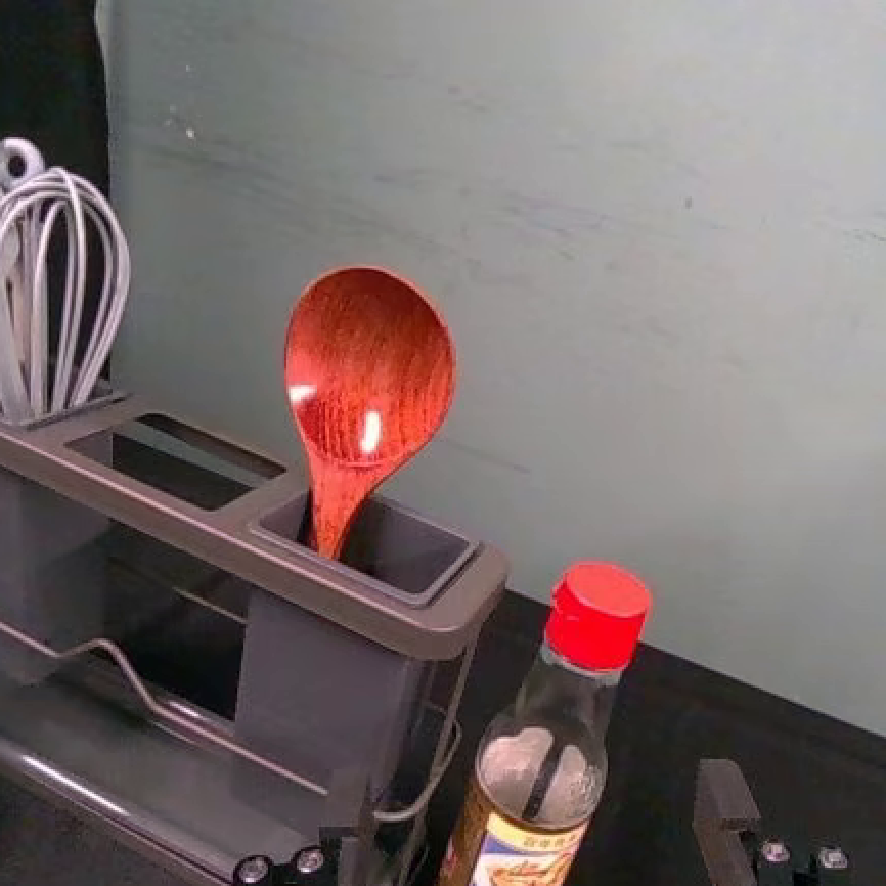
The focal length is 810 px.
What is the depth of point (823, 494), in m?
0.779
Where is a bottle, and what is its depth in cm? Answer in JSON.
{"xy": [533, 786], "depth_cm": 28.0}
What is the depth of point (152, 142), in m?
0.860
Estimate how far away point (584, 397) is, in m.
0.818
